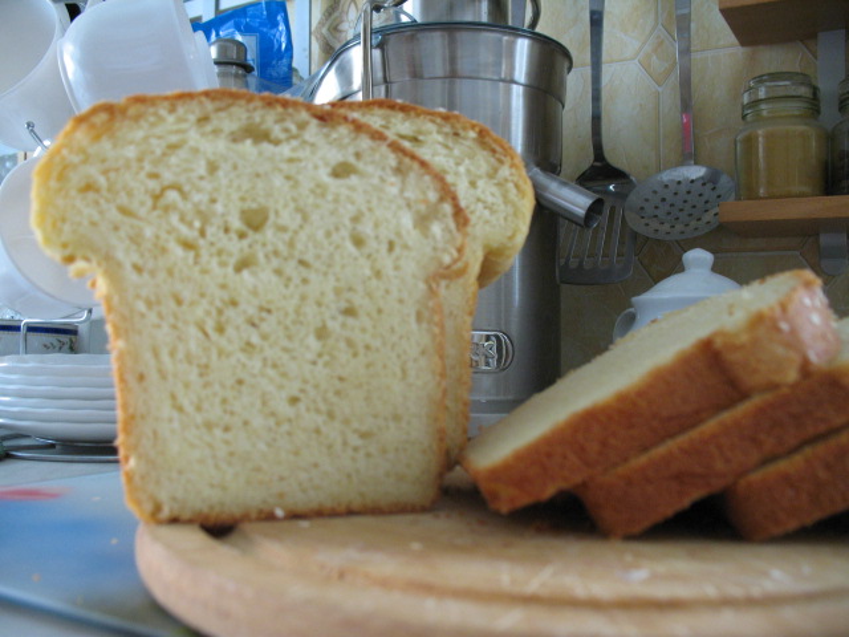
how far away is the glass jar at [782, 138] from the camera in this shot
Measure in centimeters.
116.4 cm
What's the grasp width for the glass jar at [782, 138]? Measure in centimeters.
9.2 cm
